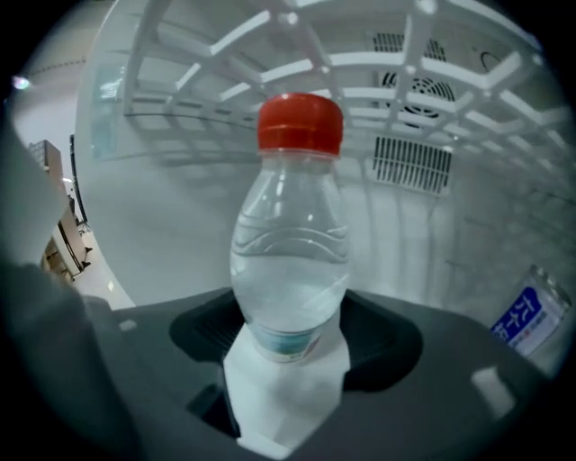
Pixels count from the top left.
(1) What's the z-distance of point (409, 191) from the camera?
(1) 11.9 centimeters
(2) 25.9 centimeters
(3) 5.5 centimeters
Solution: 1
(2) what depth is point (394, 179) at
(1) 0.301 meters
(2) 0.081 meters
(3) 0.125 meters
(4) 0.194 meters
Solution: 3
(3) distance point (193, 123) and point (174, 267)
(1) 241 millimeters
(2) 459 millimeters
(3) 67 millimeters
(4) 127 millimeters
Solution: 4
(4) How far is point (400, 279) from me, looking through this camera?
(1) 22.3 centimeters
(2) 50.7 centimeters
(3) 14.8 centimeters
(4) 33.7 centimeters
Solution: 3
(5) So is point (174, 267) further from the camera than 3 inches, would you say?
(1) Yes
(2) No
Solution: 1
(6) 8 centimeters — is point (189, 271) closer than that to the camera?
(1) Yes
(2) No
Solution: 2
